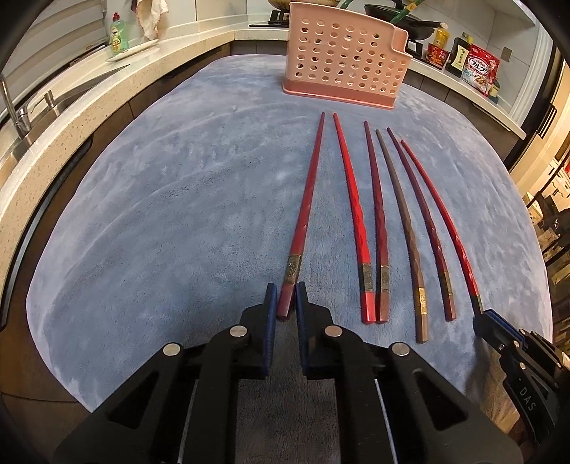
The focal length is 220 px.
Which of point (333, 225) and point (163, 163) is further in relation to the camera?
point (163, 163)

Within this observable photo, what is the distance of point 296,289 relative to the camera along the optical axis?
0.401 ft

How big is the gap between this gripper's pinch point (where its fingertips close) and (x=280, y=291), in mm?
3

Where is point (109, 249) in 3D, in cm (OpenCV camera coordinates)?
(-13.8, 1.4, 13.0)

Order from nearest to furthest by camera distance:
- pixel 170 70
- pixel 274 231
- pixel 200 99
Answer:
pixel 274 231 < pixel 200 99 < pixel 170 70

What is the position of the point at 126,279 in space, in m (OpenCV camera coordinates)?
(-0.112, 0.033, 0.122)

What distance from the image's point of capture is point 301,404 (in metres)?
0.096

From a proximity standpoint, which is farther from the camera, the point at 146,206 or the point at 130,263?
the point at 146,206

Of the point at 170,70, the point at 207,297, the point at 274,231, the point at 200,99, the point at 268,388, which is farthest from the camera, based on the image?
the point at 170,70

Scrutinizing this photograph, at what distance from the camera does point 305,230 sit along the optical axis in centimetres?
15.3

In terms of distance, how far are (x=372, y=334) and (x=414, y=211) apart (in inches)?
4.68

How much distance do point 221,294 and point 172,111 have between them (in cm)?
25.5

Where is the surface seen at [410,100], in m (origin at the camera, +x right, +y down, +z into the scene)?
(0.260, -0.275, 0.343)

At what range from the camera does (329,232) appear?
15.5cm

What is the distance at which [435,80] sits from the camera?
1.620ft

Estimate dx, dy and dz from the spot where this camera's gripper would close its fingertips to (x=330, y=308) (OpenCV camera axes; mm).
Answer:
(28, 12, -3)

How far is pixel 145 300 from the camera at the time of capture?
0.117m

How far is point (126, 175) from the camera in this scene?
171 mm

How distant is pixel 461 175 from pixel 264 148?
0.857ft

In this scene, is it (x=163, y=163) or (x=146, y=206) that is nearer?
(x=146, y=206)

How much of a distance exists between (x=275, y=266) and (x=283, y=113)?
190 mm

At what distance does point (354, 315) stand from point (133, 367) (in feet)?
0.480

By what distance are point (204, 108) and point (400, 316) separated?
30.5 cm

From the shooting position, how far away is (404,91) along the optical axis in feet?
1.219

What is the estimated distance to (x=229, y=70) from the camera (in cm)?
33.2

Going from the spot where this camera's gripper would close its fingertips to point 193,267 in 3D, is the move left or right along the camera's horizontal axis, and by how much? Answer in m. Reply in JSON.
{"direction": "left", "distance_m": 0.060}

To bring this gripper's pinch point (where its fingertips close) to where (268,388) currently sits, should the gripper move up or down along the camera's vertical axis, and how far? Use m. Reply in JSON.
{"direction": "down", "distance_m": 0.052}
